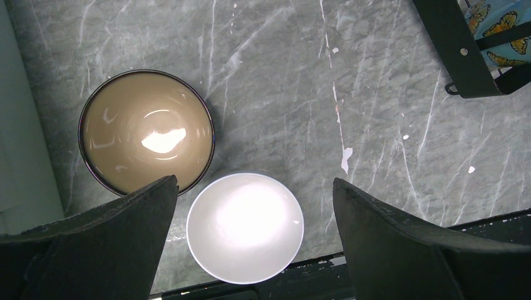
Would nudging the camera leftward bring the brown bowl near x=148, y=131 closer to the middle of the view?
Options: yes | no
yes
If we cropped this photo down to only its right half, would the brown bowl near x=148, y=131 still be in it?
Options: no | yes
no
